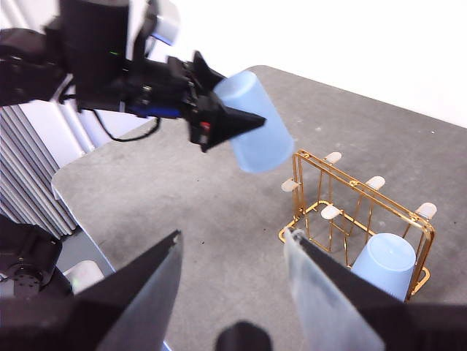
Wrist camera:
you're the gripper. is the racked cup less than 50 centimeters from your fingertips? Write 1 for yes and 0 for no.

1

